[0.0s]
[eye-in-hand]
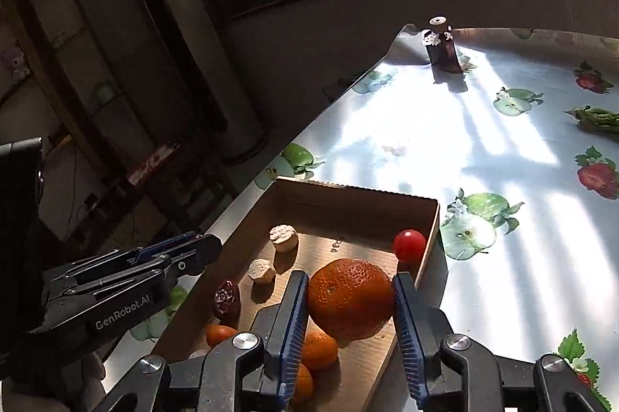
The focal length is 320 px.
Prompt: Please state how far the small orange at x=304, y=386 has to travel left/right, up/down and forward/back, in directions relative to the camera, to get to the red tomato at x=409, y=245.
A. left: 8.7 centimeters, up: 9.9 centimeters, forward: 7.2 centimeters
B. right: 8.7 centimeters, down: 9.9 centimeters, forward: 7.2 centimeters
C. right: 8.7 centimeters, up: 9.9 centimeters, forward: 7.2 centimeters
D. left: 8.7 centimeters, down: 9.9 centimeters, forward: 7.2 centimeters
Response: C. right: 8.7 centimeters, up: 9.9 centimeters, forward: 7.2 centimeters

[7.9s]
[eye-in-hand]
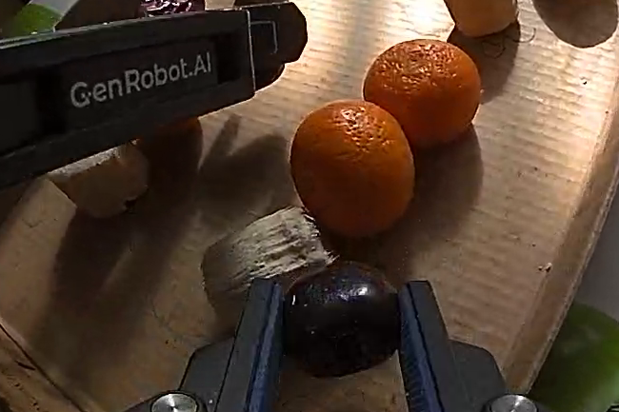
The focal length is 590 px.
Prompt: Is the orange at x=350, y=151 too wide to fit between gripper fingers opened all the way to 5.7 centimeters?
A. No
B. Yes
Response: A. No

